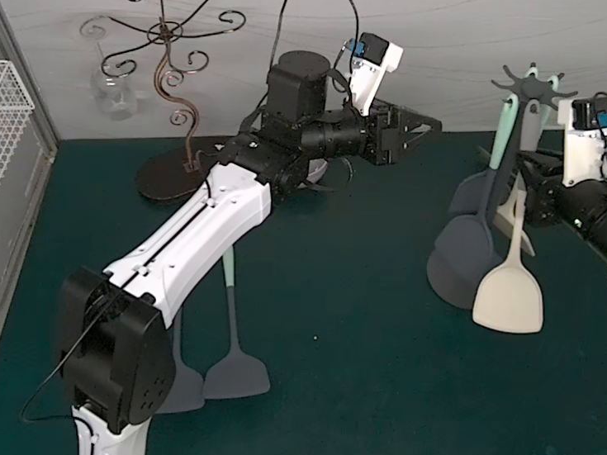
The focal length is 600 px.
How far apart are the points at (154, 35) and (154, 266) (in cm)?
53.4
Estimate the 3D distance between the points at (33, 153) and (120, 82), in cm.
34.2
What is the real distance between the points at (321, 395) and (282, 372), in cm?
6.8
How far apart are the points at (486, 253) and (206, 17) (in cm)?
56.4
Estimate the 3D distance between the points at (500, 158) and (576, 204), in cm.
17.0
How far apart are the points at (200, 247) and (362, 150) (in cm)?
25.9
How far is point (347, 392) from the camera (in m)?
0.899
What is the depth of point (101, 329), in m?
0.549
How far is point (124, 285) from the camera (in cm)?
51.0
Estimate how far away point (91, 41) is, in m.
0.939
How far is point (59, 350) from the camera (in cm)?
53.0
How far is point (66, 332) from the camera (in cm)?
51.9
